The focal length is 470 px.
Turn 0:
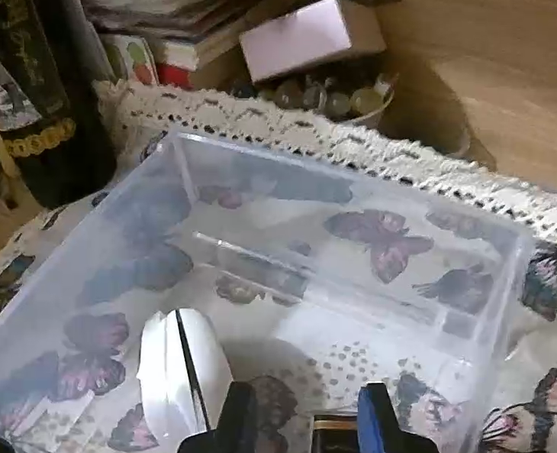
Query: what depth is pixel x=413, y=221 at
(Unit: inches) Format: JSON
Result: {"estimate_in": 7.0}
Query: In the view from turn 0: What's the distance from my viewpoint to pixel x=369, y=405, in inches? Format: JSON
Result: {"estimate_in": 4.1}
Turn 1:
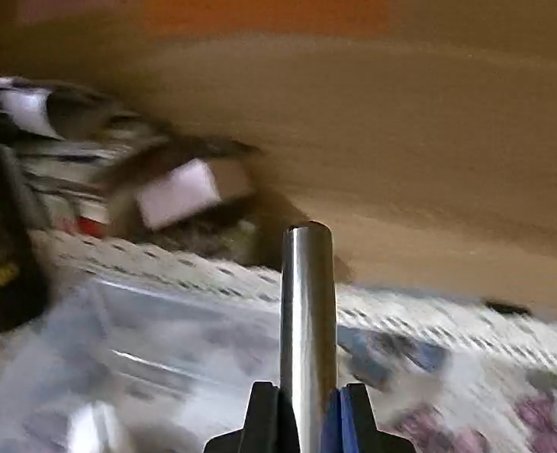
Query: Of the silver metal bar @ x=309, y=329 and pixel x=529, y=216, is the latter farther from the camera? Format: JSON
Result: {"estimate": true}
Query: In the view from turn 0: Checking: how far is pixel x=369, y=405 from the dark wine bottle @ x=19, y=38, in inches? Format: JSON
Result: {"estimate_in": 10.7}
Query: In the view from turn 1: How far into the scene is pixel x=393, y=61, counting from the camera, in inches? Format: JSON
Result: {"estimate_in": 13.1}
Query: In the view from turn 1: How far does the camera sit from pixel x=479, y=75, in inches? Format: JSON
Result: {"estimate_in": 12.3}
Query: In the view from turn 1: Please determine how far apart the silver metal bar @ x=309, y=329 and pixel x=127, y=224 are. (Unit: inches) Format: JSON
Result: {"estimate_in": 11.8}
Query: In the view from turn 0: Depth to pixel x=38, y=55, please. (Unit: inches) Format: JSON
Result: {"estimate_in": 9.9}
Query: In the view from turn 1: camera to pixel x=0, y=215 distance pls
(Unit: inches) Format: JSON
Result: {"estimate_in": 13.3}
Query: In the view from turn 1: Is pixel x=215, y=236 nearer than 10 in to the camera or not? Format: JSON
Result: {"estimate": false}
